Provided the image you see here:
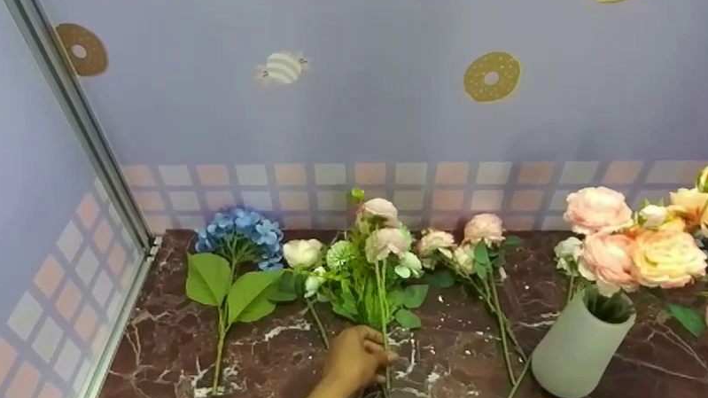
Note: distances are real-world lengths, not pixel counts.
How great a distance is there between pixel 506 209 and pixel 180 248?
688 mm

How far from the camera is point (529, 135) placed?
0.86m

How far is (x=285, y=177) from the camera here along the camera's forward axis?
926mm

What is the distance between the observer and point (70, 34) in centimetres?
73.1

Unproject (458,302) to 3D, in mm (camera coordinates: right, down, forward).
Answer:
(194, 194, 870)

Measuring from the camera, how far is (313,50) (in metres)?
0.77

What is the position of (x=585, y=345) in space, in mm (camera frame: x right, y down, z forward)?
(316, 201, 642)

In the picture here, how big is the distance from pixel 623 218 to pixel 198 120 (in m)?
0.68

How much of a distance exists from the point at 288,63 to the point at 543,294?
61.9 cm

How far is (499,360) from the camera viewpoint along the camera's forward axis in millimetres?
783

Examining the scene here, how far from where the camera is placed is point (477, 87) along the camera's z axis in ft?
2.60

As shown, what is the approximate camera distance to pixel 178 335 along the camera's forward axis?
820 mm

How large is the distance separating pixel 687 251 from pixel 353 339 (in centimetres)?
41.6

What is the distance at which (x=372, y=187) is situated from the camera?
0.92 metres

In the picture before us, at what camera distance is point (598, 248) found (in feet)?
1.85

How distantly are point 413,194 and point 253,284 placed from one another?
0.36 metres

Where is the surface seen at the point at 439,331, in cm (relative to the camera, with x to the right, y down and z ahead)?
(15.1, 23.6, 82.2)

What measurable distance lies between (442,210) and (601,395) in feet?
1.39
